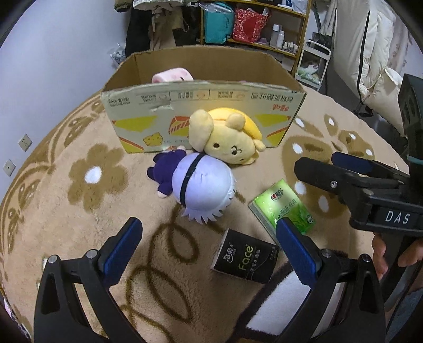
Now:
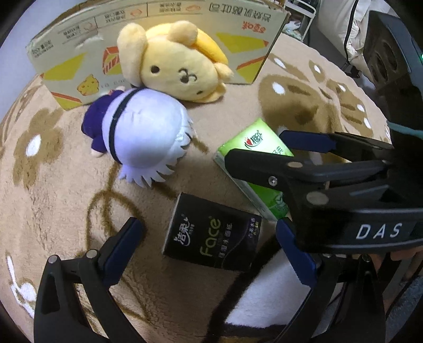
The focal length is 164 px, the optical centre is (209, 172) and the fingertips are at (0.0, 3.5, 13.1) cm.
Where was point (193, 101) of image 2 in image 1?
[236, 163]
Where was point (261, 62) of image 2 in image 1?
[285, 131]
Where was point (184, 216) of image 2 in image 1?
[230, 243]
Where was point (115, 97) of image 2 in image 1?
[182, 157]
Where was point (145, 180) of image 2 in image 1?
[203, 219]
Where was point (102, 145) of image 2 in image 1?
[168, 190]
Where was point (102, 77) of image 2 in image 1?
[166, 136]
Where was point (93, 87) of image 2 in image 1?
[157, 141]
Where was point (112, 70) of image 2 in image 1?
[175, 132]
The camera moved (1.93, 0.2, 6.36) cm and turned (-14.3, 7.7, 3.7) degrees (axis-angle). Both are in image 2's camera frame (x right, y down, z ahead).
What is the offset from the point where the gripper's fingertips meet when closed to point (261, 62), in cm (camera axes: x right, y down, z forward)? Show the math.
In image 1: (285, 131)
Lens distortion: too large to triangulate
Estimated depth ≈ 14.7 cm
Right of the camera ≈ 5.9 cm
Down from the camera ≈ -12.4 cm
From the fingertips = (right, down, depth) − fingertips = (5.9, -12.4, 14.7) − (0.0, 3.5, 13.1) = (5.9, -15.9, 1.6) cm
Is that point where the fingertips would close? no
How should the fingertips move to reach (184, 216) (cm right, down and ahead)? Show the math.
In image 1: (230, 243)
Lens distortion: too large to triangulate
Estimated depth ≈ 10.4 cm
Right of the camera = (x − centre x) × depth / focal length = (184 − 209) × 10.4 / 164 = -1.6 cm
Down from the camera = (y − centre y) × depth / focal length = (216 − 172) × 10.4 / 164 = 2.8 cm
From the fingertips = (right, down, depth) − fingertips = (-1.6, 2.8, 10.4) − (0.0, 3.5, 13.1) = (-1.6, -0.7, -2.7) cm
Is that point where the fingertips would close? maybe
